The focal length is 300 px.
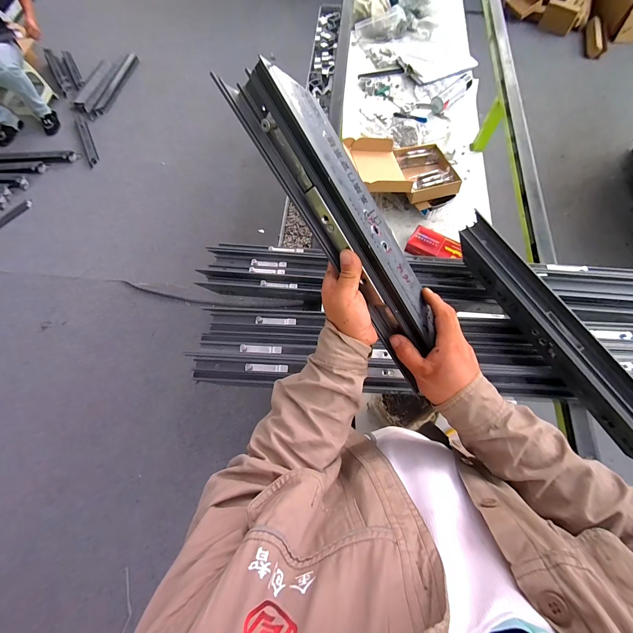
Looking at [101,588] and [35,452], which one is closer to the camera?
[101,588]

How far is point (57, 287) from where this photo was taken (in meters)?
1.738

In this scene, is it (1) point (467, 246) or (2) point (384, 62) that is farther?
(2) point (384, 62)

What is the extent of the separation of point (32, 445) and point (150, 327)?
2.474 ft

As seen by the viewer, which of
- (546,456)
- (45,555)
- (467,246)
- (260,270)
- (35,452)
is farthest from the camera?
(35,452)

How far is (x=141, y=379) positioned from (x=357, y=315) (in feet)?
5.196

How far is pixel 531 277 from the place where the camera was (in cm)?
57.3

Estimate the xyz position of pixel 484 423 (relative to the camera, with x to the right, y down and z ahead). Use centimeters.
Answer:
(19.1, 12.2, 34.2)

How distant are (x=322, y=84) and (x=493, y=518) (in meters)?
1.336

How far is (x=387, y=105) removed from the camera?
4.254ft

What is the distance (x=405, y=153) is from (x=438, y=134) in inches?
11.05

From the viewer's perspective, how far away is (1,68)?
174.2cm

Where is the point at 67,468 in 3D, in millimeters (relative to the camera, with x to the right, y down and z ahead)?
(-1161, 708, 1397)

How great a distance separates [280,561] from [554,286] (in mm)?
779

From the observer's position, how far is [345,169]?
0.342 metres

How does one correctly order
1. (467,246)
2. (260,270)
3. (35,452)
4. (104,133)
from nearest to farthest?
(467,246) < (260,270) < (35,452) < (104,133)

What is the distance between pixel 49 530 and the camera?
50.99 inches

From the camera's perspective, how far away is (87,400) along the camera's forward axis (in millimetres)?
1519

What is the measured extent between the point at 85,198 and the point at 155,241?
66.1cm

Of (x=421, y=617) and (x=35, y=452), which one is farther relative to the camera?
(x=35, y=452)

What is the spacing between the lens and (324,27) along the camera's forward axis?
120.9cm

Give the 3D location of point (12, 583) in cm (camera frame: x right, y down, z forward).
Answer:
(-122.2, 107.2, 120.4)

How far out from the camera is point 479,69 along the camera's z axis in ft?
4.429
